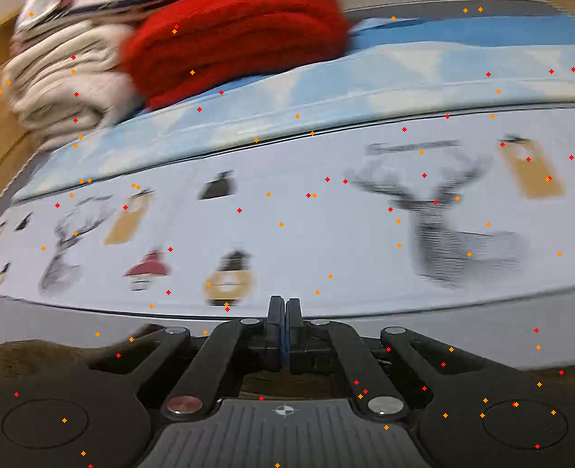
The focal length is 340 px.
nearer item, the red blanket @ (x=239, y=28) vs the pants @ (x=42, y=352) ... the pants
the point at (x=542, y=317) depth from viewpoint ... 0.238 metres
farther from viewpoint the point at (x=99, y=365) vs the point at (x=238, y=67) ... the point at (x=238, y=67)
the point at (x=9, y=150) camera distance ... 0.936 metres
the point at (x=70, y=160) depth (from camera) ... 0.844 metres
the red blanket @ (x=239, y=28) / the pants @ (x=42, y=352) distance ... 0.723 metres
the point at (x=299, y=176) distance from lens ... 0.473 metres
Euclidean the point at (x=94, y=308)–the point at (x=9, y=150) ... 1.015 metres
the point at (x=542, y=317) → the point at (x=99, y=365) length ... 0.327 metres
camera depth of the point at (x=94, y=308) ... 0.423 metres
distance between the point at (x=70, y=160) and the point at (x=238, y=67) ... 0.559 metres
